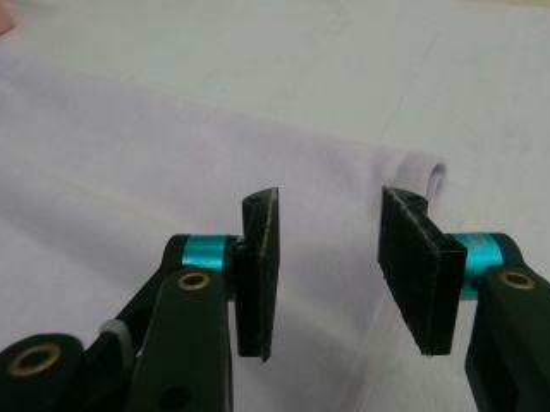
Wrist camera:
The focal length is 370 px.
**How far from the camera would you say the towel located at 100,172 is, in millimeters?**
about 235 mm

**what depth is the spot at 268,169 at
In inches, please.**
about 8.2 in

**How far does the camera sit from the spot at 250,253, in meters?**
about 0.075 m

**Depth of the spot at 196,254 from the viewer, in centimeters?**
about 8.1 cm

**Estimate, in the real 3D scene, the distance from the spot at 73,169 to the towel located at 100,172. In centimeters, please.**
about 2.2 cm

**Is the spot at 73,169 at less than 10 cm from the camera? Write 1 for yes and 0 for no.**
0

